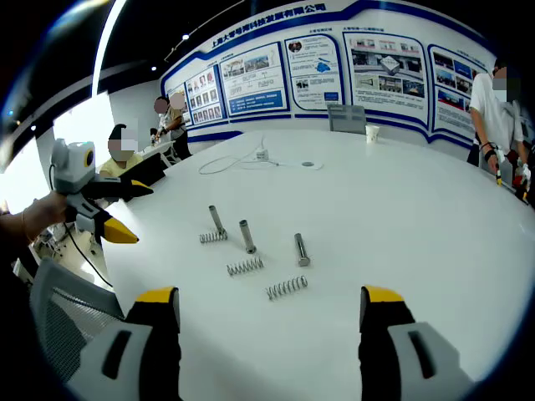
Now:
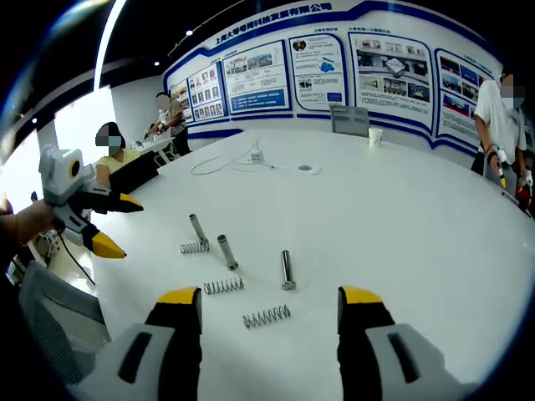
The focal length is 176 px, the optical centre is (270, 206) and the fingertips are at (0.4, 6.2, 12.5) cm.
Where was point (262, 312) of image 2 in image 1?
[282, 284]
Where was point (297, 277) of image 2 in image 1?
[310, 255]
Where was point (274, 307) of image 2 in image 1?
[293, 278]
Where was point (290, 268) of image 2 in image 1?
[304, 247]
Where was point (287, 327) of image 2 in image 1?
[304, 295]
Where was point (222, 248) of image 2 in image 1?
[243, 233]
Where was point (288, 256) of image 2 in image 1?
[301, 238]
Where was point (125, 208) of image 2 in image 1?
[138, 193]
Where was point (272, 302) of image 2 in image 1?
[290, 276]
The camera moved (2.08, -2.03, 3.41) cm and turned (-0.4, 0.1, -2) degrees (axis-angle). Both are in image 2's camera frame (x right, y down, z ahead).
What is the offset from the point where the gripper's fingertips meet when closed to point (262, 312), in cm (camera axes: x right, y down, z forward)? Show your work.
In image 1: (282, 284)
Lens distortion: too large to triangulate
Depth by eye ≈ 17.6 cm
Right of the camera ≈ -1.0 cm
Down from the camera ≈ 12.2 cm
Offset = (right, down, depth) - fingertips = (-1.0, 12.2, 17.6) - (0.4, 6.2, 12.5) = (-1.4, 6.0, 5.1) cm
Between the fingers? no
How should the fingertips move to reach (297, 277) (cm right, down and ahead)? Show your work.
In image 1: (310, 255)
Lens distortion: too large to triangulate
Depth by eye ≈ 21.4 cm
Right of the camera ≈ 3.5 cm
Down from the camera ≈ 9.3 cm
Offset = (right, down, depth) - fingertips = (3.5, 9.3, 21.4) - (0.4, 6.2, 12.5) = (3.1, 3.1, 8.9) cm
Between the fingers? no
